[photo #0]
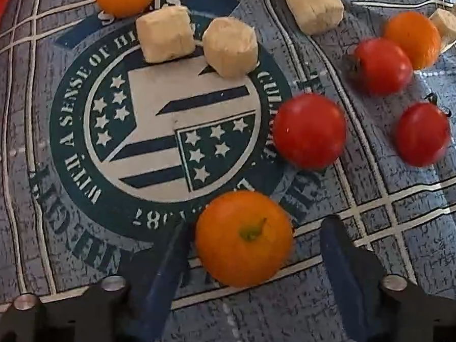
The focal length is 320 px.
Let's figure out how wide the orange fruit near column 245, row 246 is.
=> Approximately 1.4 inches
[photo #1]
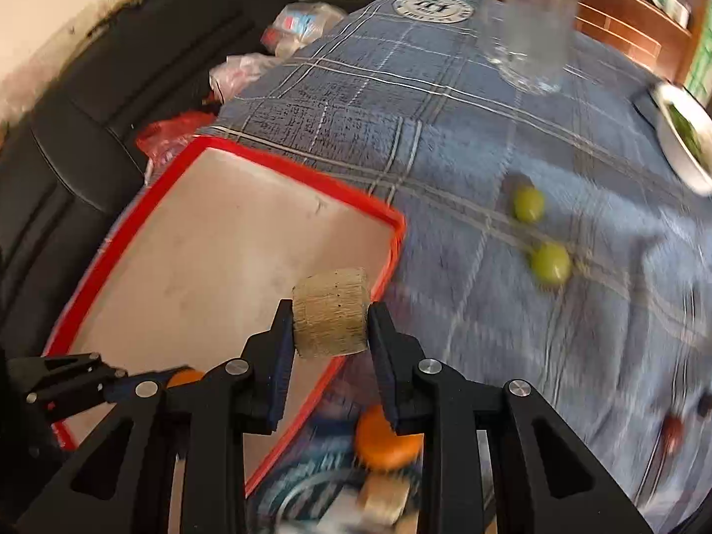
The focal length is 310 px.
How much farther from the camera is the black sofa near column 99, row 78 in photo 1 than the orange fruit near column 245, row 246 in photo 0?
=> 20.0 inches
